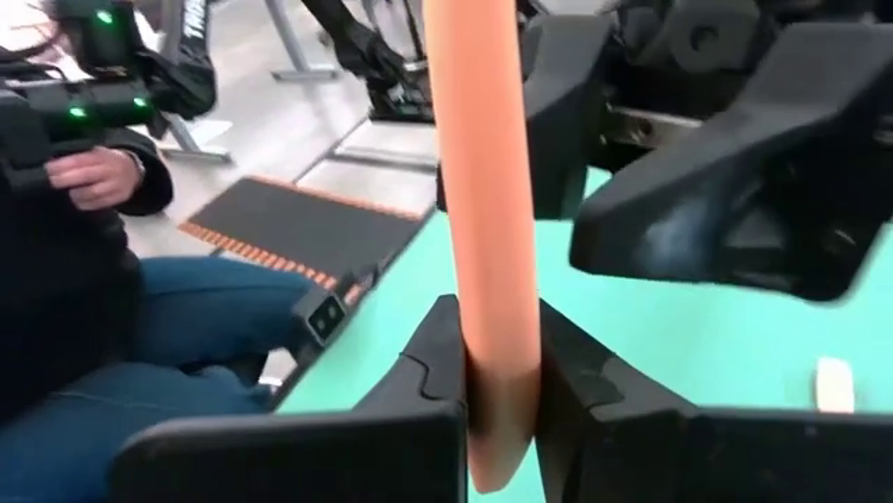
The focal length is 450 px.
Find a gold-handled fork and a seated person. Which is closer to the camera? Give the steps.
Gold-handled fork: pixel (482, 168), depth ≈ 6.3 cm
Seated person: pixel (98, 281), depth ≈ 67.2 cm
Compare the depths: 6.3 < 67.2
Closer to the camera: gold-handled fork
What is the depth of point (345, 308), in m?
0.491
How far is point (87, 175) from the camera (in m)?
0.520
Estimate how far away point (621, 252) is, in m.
0.080
